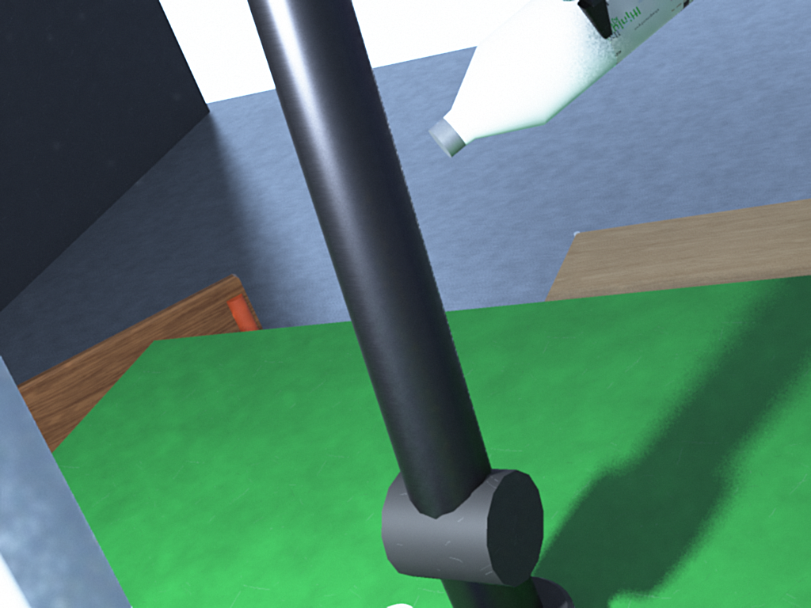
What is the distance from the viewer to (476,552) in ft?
2.847

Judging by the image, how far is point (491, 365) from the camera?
1349 millimetres

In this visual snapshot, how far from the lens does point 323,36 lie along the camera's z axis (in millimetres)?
767

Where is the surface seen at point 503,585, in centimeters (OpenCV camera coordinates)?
(6.7, 19.3, 89.1)

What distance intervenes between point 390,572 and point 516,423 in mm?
210

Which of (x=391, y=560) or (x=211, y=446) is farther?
(x=211, y=446)

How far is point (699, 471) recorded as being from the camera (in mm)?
1085

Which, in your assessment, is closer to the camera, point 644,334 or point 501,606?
point 501,606

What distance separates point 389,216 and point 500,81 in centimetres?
29.3

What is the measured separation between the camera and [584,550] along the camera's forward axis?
1.051 m

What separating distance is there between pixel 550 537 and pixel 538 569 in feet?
0.126

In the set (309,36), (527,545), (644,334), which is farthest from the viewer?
(644,334)

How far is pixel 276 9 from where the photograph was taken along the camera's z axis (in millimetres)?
762

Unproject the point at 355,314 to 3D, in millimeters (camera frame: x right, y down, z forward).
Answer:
(-32, 7, 841)

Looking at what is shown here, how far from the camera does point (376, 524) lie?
1181 mm

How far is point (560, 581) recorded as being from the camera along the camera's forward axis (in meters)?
1.029

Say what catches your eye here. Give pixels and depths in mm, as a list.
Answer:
- bottle [543, 65]: 1054 mm

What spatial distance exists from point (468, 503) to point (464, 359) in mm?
509
